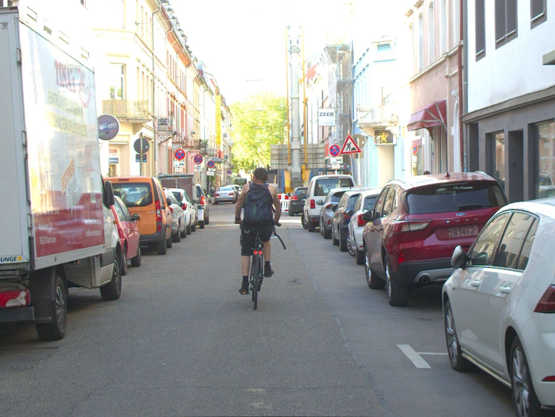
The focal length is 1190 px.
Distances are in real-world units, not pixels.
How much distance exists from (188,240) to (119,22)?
2912cm

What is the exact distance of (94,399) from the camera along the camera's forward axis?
866 centimetres

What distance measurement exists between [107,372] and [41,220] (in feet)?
5.20

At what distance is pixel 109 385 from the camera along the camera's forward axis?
9.32 m

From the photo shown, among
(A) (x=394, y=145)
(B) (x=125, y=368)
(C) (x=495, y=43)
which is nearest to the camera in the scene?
(B) (x=125, y=368)

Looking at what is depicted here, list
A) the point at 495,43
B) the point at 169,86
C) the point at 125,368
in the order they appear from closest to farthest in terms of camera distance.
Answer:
the point at 125,368
the point at 495,43
the point at 169,86

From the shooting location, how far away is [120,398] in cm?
863

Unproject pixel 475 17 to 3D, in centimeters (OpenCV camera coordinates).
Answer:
(528, -506, 3179)

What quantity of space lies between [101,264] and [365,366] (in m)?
5.97

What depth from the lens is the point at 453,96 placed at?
36.5 m

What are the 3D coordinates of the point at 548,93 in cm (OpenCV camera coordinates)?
(526, -220, 2306)

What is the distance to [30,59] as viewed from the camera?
1085 centimetres

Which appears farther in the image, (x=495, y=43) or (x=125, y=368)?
(x=495, y=43)

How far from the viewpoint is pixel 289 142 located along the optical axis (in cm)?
6986

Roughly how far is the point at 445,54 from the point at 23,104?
96.7 feet

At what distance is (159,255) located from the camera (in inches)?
1037

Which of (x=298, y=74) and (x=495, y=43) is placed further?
(x=298, y=74)

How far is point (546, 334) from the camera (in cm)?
714

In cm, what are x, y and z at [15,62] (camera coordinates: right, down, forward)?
(-240, -133, 1083)

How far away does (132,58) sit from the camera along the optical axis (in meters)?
59.6

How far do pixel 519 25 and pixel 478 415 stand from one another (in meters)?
19.6

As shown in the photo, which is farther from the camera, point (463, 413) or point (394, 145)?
point (394, 145)

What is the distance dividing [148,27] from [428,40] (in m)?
24.2
